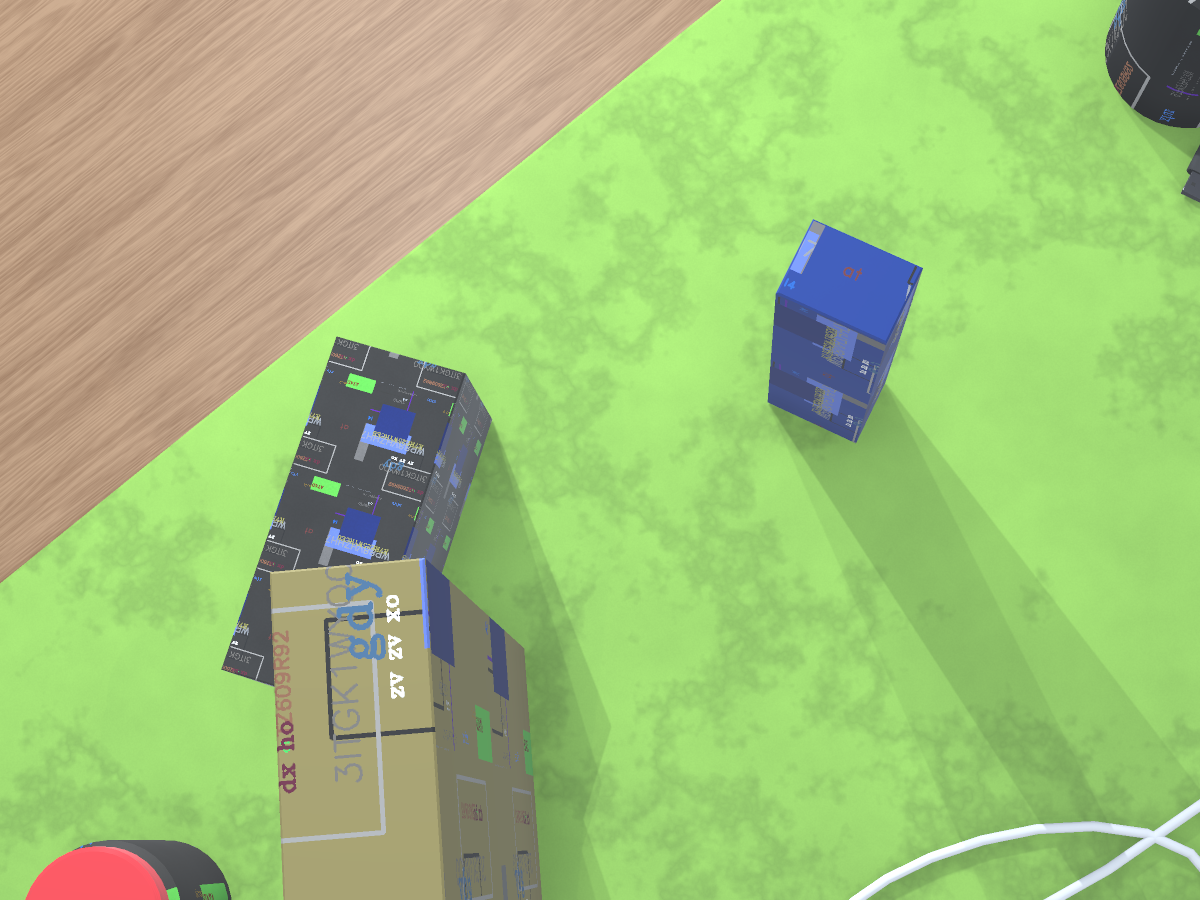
What is the true 3D distance from the point at [887, 529] to the box at [367, 479]?
=> approximately 10.3 in
Quick one: depth of the box at [367, 479]?
=> approximately 32.9 in
As seen in the photo, which lies farther from the camera: the point at [466, 235] or the point at [342, 770]?
=> the point at [466, 235]
How far off is the point at [775, 379] from whoever took this picture?
=> approximately 34.5 in
What depth does the camera see the point at [302, 327] at?
=> approximately 72.5 in
